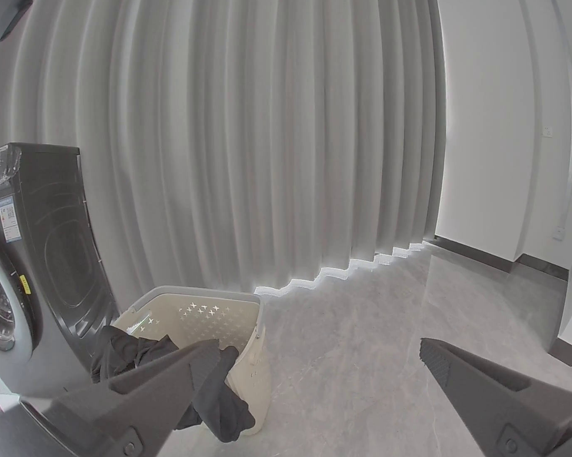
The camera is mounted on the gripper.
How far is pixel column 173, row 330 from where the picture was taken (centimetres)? 65.1 centimeters.
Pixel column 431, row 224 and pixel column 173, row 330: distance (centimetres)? 191.3 centimeters.
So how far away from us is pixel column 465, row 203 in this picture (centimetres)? 133.8 centimeters.
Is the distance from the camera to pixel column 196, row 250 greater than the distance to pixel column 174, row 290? Yes.
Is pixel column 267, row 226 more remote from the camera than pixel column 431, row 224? No.
